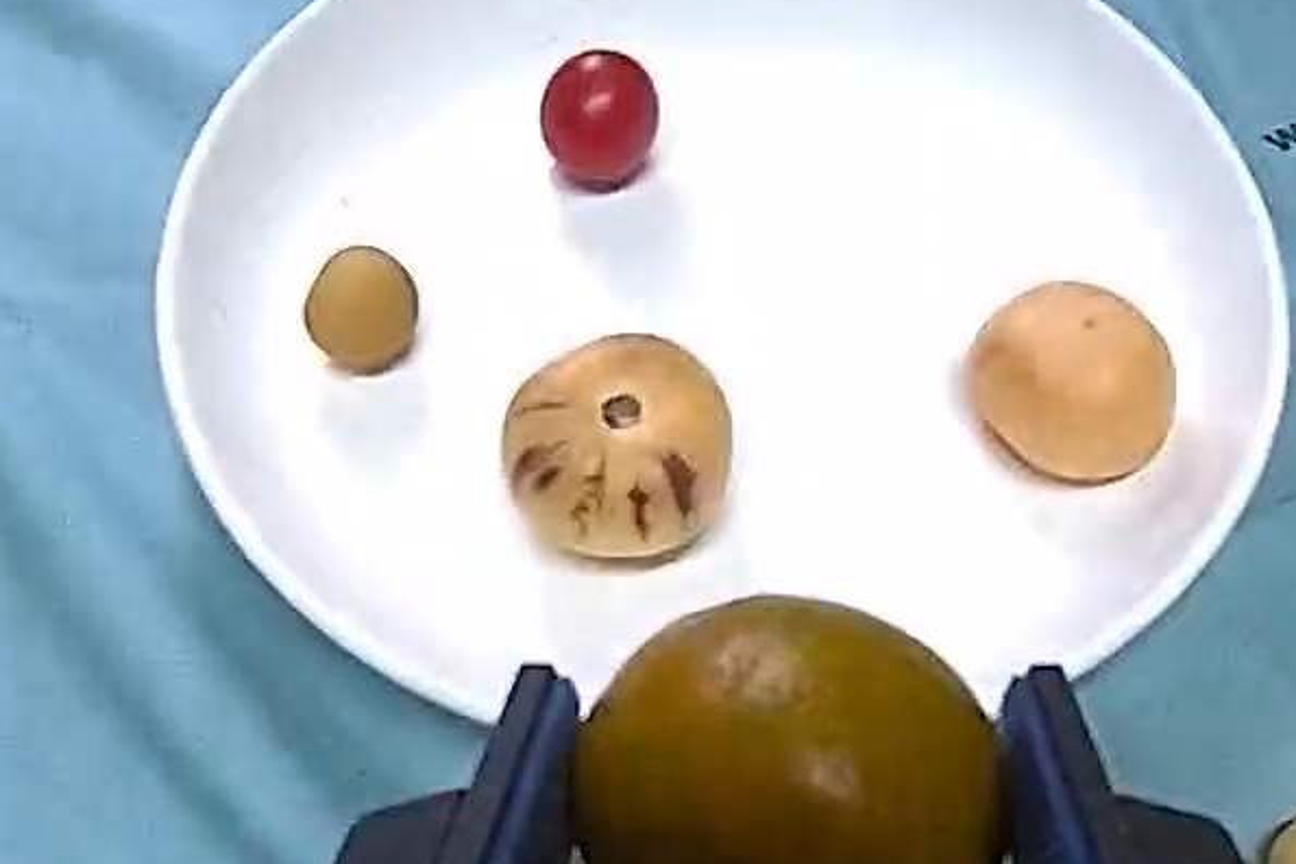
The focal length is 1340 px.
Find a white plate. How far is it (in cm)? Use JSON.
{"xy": [830, 22], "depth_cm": 36.4}
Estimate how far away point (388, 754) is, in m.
0.24
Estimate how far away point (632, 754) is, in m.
0.11
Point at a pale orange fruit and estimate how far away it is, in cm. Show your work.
Position in the image: (1070, 381)
Edge pixels: (963, 384), (1177, 384)
Span in the image = 1177 − 963 = 214 px
Real span ≈ 4.6 cm
Distance from the camera = focal length × real span ÷ span in the image = 1340 × 4.6 ÷ 214 = 28.8 cm
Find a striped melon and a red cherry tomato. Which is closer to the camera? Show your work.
Striped melon: at (617, 451), depth ≈ 24.7 cm
Red cherry tomato: at (602, 114), depth ≈ 31.3 cm
Depths: 24.7 < 31.3
Closer: striped melon
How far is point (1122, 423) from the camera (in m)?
0.27
